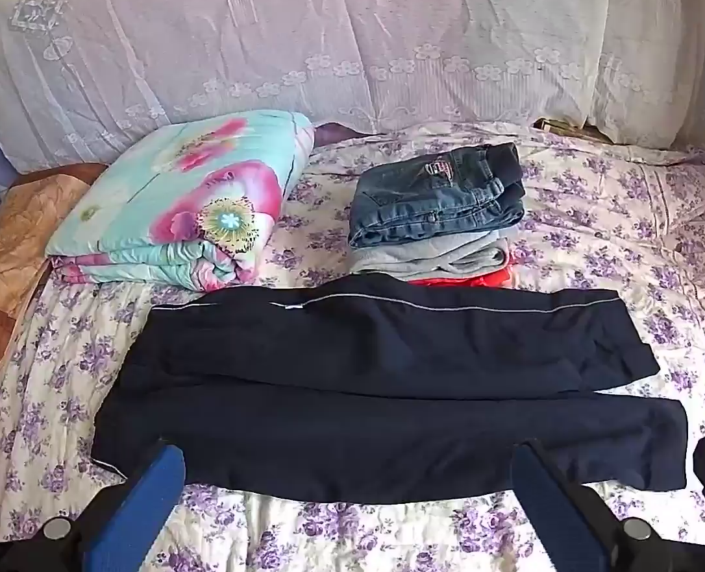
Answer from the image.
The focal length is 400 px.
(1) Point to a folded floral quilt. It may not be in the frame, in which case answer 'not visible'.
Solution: (181, 213)
